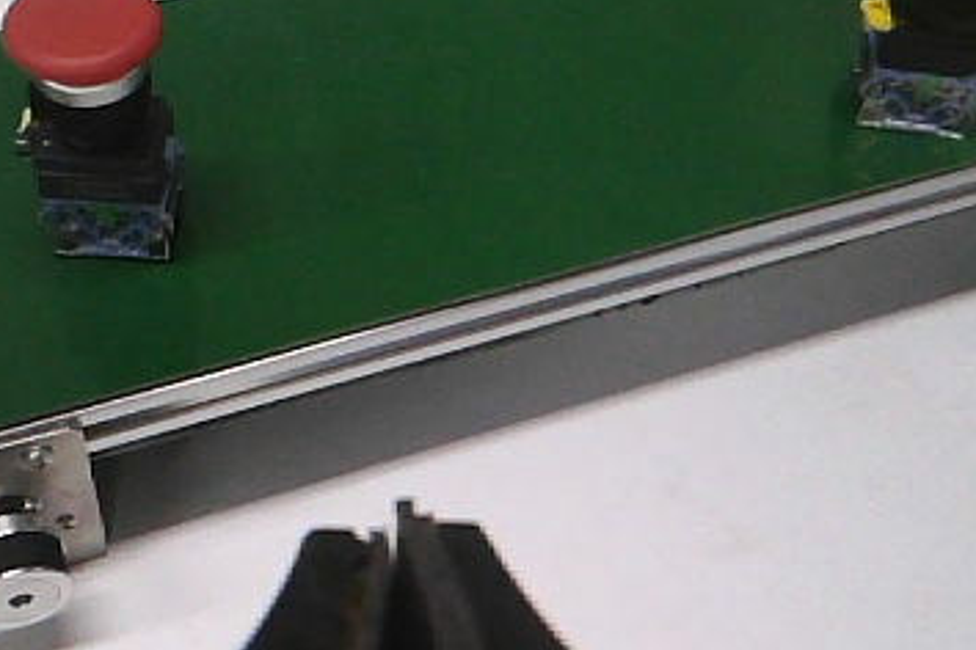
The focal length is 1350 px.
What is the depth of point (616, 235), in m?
0.38
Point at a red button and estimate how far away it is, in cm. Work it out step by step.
Pixel: (81, 28)
Edges: (4, 30), (161, 30)
Size in pixels = 161 - 4 = 157 px
True size ≈ 3.6 cm
Depth = focal length · true size / size in pixels = 1350 · 3.6 / 157 = 31.0 cm
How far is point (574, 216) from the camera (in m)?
0.39
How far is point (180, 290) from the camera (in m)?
0.37
